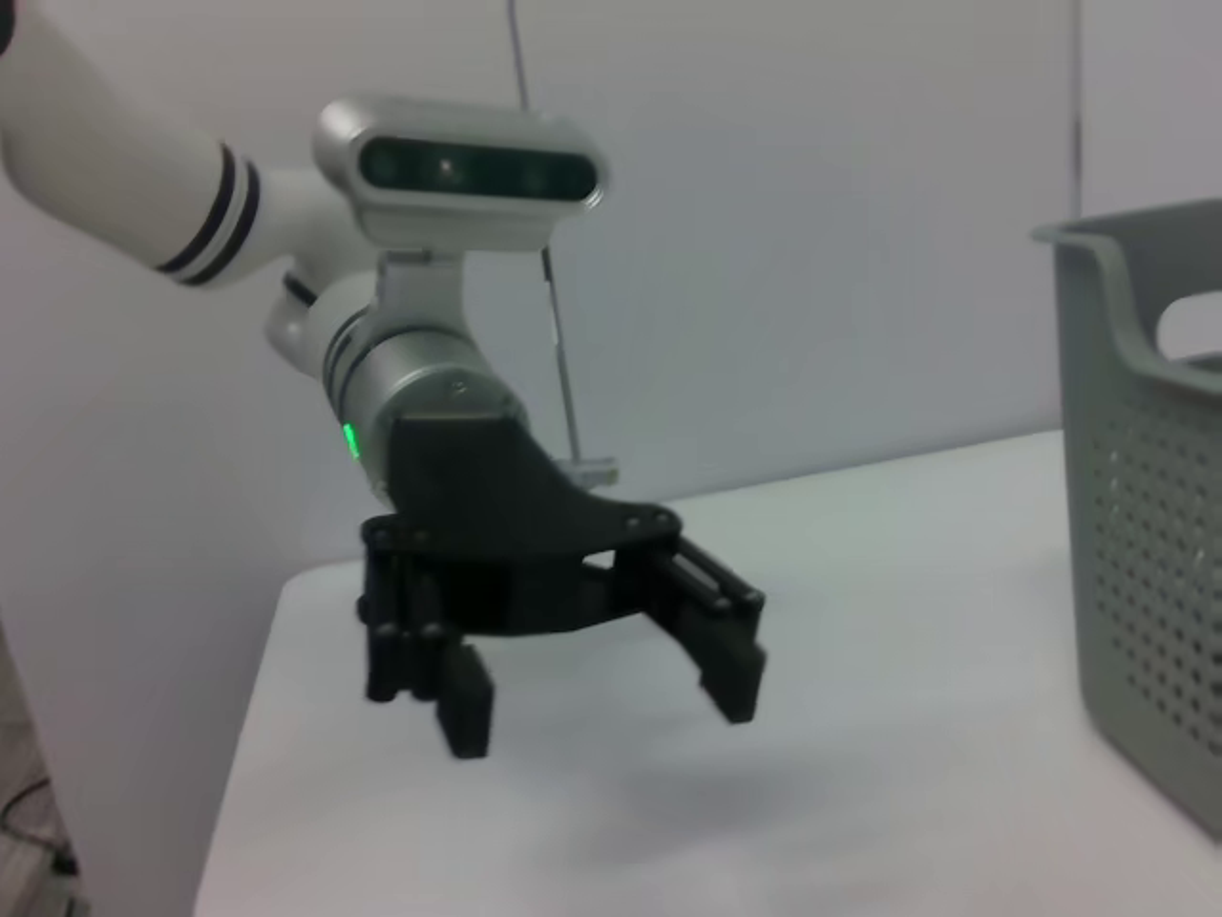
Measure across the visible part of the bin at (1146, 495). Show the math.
Real size ≈ 21.1 cm
Edges: (1128, 213), (1128, 759)
Size in pixels = 759 - 213 = 546 px
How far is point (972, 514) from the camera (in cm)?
74.1
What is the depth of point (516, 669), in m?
0.620
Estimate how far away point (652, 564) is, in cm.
39.8
